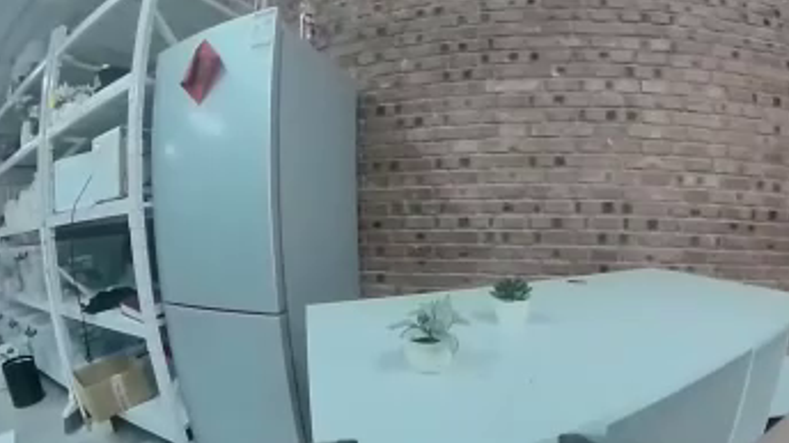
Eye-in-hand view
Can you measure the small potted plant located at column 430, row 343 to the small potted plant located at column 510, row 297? 228 millimetres
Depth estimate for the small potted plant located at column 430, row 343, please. 385 millimetres
